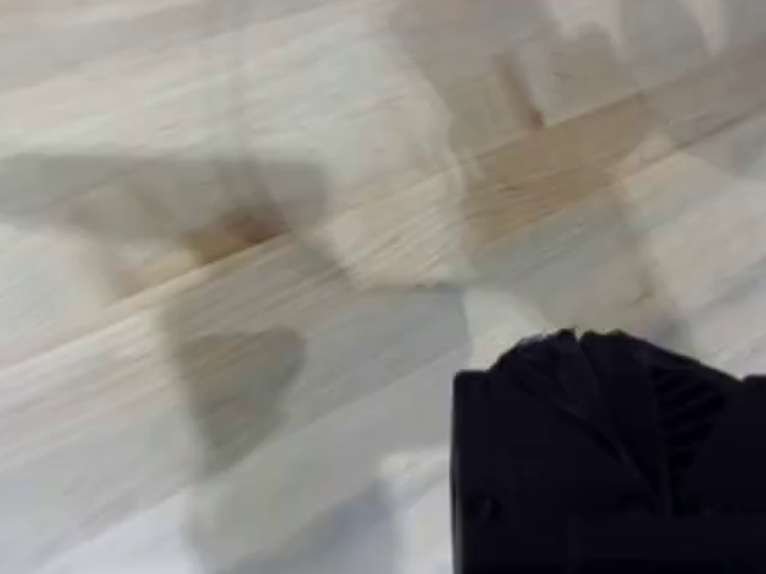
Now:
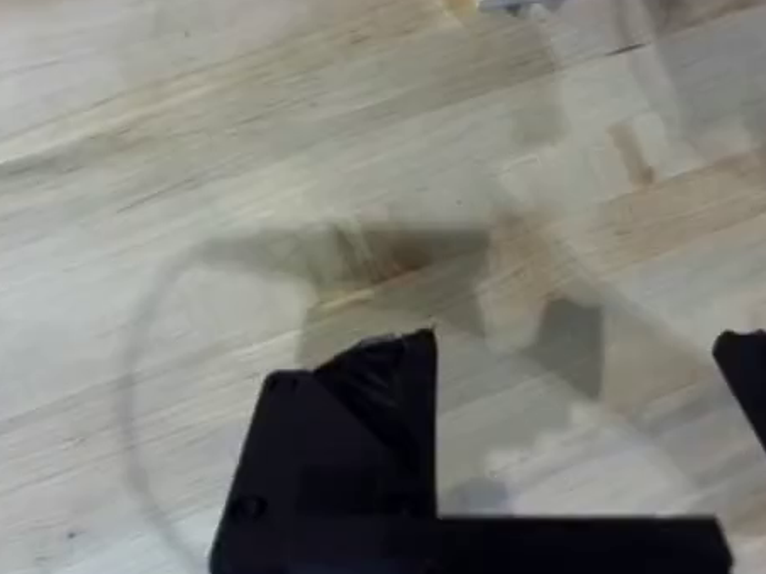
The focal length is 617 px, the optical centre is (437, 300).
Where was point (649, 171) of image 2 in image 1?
[538, 114]
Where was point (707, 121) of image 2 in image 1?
[597, 55]
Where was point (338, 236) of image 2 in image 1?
[146, 196]
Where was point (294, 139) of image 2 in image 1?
[59, 54]
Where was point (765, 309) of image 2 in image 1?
[655, 269]
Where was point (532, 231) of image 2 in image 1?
[408, 186]
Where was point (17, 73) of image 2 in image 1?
out of view
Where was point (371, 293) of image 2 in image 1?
[200, 277]
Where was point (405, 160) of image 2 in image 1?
[235, 90]
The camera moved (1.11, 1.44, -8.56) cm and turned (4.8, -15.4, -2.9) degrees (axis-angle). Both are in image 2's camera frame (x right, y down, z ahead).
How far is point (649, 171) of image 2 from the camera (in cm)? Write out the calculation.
In image 1: (538, 114)
Lens distortion: small
With the camera's turn undone = (538, 114) rotated by (-4.8, 15.4, 2.9) degrees = (725, 166)
Shift in x = 725 − 649 = 76 px
Pixels from centre = 725 − 437 = 288 px
Depth = (focal length × move right − pixels from centre × move ahead) ÷ shift = (617 × 1.11 − 288 × (-8.56)) ÷ 76 = (684.87 − (-2465.28)) ÷ 76 = 3150.15 ÷ 76 = 41.4 cm
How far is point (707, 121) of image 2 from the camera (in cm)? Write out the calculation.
In image 1: (597, 55)
Lens distortion: small
With the camera's turn undone = (597, 55) rotated by (-4.8, 15.4, 2.9) degrees = (797, 102)
Shift in x = 797 − 707 = 90 px
Pixels from centre = 797 − 437 = 360 px
Depth = (focal length × move right − pixels from centre × move ahead) ÷ shift = (617 × 1.11 − 360 × (-8.56)) ÷ 90 = (684.87 − (-3081.6)) ÷ 90 = 3766.47 ÷ 90 = 41.8 cm
